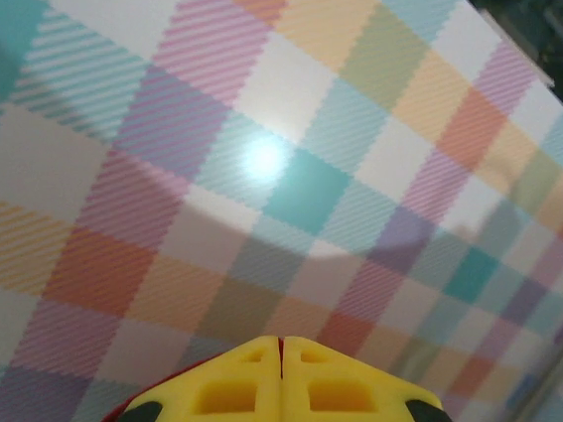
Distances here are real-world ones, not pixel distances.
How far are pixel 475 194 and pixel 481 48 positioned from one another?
20.1cm

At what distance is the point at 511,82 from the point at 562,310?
0.523 metres

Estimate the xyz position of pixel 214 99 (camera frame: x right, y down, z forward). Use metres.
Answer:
(-0.066, -0.111, 0.388)

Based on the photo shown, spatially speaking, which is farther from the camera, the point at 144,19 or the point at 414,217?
the point at 414,217

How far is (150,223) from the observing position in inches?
16.14

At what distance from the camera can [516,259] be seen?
662 mm

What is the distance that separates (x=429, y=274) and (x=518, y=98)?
277 millimetres

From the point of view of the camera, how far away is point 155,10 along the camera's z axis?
1.119ft

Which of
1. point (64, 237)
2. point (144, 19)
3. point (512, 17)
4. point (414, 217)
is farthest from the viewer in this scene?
point (512, 17)

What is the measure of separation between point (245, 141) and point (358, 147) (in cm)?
14.1

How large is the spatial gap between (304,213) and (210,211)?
0.379ft

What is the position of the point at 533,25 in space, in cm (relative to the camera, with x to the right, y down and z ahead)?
(175.0, -128.9, 268.8)

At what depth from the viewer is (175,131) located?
15.15 inches

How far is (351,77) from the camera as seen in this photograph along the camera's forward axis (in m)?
0.431

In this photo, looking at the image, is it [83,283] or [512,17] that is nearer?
[83,283]

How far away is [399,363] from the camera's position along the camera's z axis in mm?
649

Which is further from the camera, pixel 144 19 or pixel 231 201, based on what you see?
pixel 231 201

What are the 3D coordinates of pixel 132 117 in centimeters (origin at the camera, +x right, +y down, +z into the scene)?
(-14.1, -8.8, 36.6)

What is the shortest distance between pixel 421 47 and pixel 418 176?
0.526ft

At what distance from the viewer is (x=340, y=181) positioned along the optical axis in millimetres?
476

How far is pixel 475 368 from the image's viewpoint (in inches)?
29.12

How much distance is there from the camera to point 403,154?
0.495 metres

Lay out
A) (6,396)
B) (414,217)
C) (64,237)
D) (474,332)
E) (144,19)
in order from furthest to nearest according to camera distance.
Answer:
(474,332)
(414,217)
(6,396)
(64,237)
(144,19)
